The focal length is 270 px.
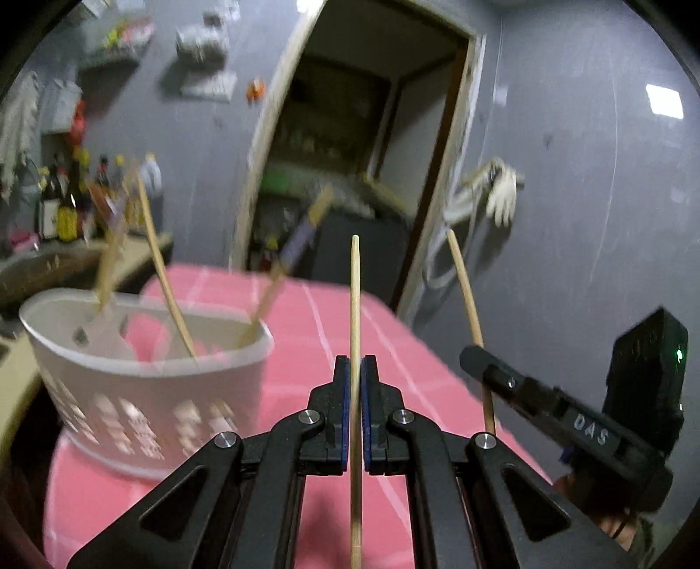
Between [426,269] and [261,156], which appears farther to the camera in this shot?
[426,269]

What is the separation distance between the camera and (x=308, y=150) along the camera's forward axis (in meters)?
1.871

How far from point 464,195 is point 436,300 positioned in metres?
0.460

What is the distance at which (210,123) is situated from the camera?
0.613 metres

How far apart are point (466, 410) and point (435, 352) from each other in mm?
819

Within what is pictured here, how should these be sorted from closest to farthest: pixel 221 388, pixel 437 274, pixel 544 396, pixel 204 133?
1. pixel 544 396
2. pixel 221 388
3. pixel 204 133
4. pixel 437 274

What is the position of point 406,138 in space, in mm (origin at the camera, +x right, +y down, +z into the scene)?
(370, -1046, 1548)

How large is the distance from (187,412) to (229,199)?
774mm

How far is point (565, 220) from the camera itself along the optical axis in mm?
590

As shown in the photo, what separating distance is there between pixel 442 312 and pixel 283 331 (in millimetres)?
867

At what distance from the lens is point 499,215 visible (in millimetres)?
747

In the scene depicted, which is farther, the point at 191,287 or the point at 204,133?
the point at 204,133

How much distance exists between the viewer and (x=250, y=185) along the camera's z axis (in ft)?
2.464

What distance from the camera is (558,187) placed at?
0.607m

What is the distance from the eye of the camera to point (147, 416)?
0.362 ft

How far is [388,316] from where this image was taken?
546mm

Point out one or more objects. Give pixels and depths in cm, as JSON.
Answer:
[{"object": "pink checked tablecloth", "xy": [333, 333], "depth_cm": 42.3}, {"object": "doorway", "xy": [363, 145], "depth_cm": 194.3}, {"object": "wooden chopstick", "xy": [355, 298], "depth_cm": 14.7}, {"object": "white perforated utensil holder", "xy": [145, 377], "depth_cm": 10.2}]

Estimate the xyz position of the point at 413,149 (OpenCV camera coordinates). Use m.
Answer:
(0.388, -0.917, 1.474)
